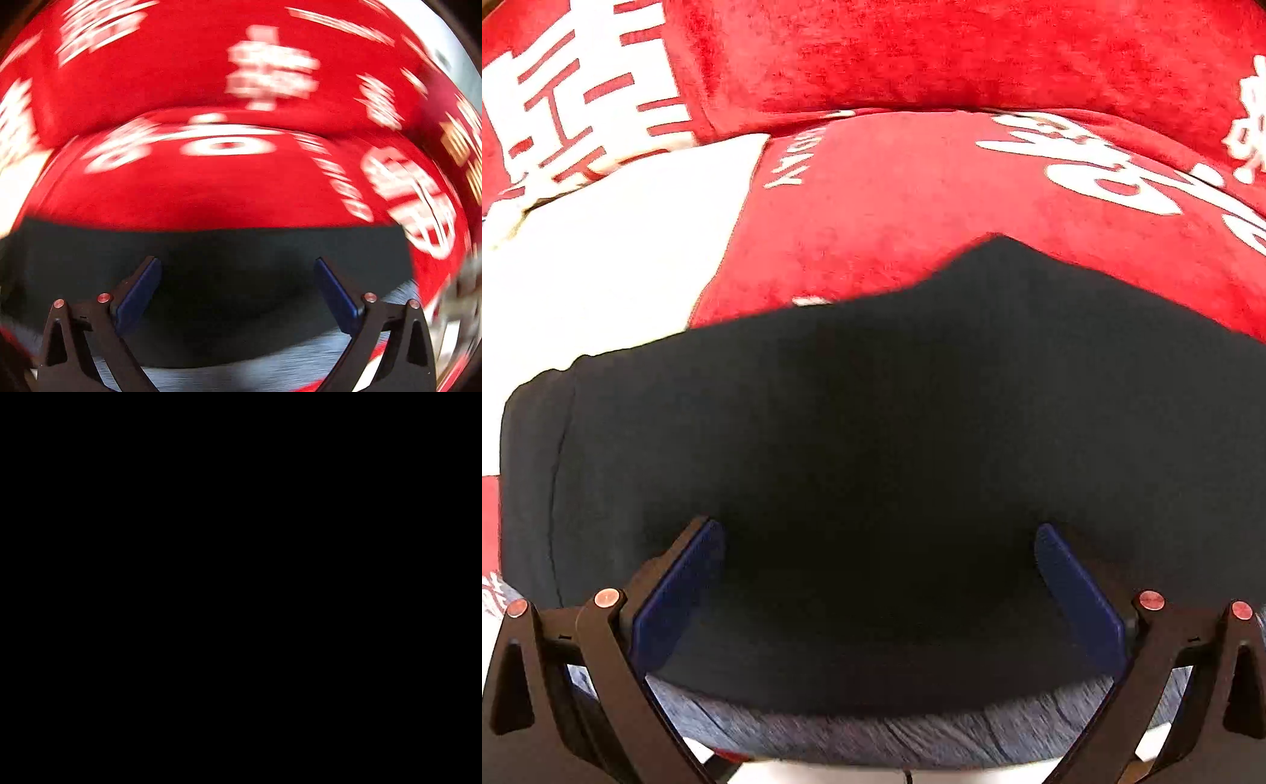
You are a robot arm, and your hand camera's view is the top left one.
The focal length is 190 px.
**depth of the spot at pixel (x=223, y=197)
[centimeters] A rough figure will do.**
21 centimeters

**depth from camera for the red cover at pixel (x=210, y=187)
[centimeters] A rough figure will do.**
22 centimeters

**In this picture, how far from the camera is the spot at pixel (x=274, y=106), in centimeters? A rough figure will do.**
36 centimeters

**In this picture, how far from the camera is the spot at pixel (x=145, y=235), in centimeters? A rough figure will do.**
16 centimeters

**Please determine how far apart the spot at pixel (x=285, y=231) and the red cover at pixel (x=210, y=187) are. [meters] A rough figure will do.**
0.10 meters

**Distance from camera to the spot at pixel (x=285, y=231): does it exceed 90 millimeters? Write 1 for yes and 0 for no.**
1

